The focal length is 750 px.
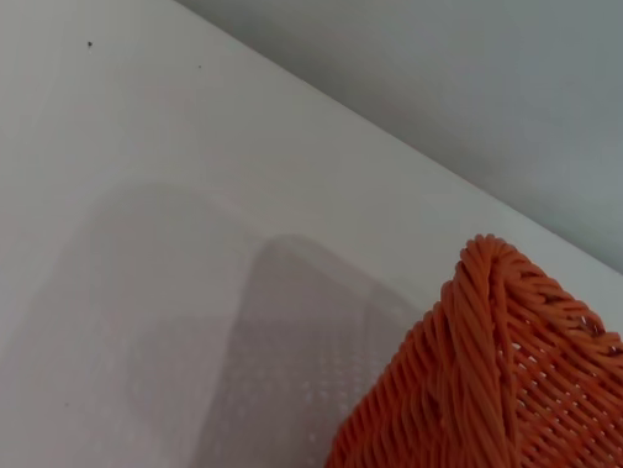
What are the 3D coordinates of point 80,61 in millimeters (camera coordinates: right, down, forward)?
(-88, -66, 286)

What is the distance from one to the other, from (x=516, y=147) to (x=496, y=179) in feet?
0.11

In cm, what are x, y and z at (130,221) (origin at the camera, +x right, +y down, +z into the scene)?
(-6.5, -0.4, 27.0)

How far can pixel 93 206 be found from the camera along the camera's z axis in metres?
0.26

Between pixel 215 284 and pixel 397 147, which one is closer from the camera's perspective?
pixel 215 284

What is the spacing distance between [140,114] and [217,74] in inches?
2.04

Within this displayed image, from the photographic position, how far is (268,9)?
1.148ft

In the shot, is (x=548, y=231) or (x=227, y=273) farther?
(x=548, y=231)

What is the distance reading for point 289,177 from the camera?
337 mm

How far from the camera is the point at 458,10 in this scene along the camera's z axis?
0.33m

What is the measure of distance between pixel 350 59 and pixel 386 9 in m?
0.04

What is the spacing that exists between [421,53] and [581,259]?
20.5 cm

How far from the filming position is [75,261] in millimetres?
251

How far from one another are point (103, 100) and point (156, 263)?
0.222ft

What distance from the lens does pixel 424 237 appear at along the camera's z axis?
388 millimetres

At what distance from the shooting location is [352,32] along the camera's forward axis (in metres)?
0.36

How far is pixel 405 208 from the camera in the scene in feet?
1.27

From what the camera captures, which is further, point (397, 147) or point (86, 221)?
point (397, 147)

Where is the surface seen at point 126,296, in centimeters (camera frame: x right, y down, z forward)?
(-6.4, 2.2, 25.8)

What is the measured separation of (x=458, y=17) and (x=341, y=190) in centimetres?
9.4

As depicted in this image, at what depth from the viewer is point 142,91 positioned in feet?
0.98
